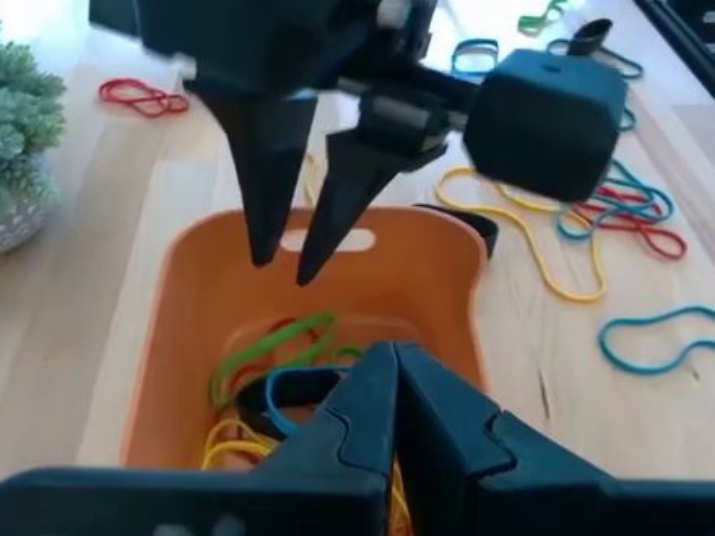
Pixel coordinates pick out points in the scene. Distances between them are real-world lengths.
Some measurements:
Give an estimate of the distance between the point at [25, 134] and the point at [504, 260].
11.3 in
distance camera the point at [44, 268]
12.5 in
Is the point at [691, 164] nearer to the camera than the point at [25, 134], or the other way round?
the point at [25, 134]
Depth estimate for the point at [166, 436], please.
8.2 in
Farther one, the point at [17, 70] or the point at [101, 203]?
the point at [101, 203]
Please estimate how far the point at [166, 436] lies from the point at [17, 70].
8.6 in
